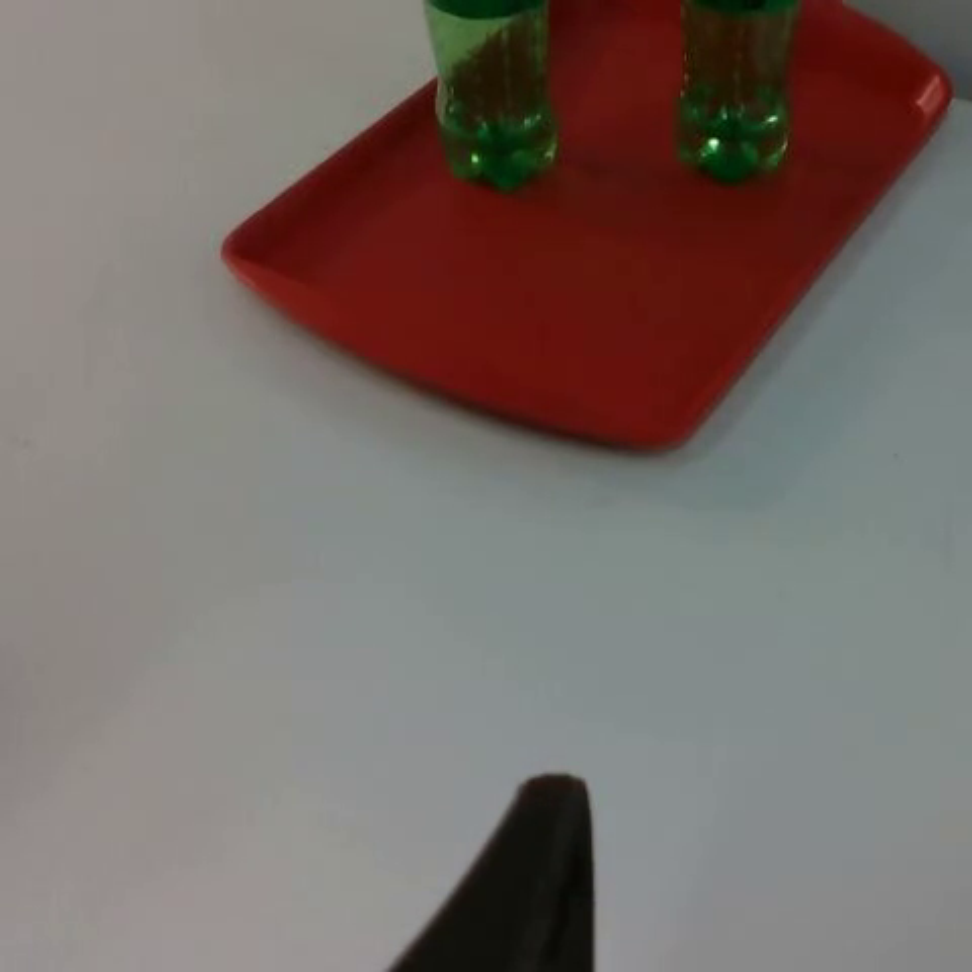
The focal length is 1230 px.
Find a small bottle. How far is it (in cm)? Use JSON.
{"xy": [489, 41], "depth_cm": 59.0}
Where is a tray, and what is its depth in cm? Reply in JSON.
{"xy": [596, 302], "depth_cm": 59.4}
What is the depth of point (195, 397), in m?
0.553
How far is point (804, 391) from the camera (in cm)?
55.9
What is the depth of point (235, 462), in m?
0.528
